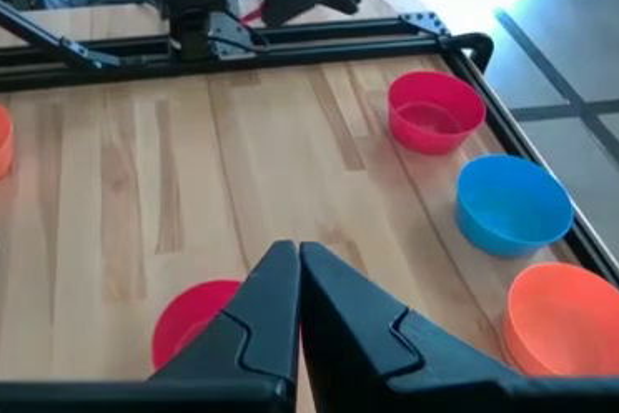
Without touching the camera, which way should the red mini bowl seen at (436, 109) be moved sideways so that it's centred horizontally in the frame?
=> Left
Vertically in the image, from the blue mini bowl seen at (515, 204) to the red mini bowl seen at (436, 109): up or down?
=> Up
Is the blue mini bowl seen at (515, 204) too wide for the jaws at an opening of 83 millimeters? True or false?
=> True
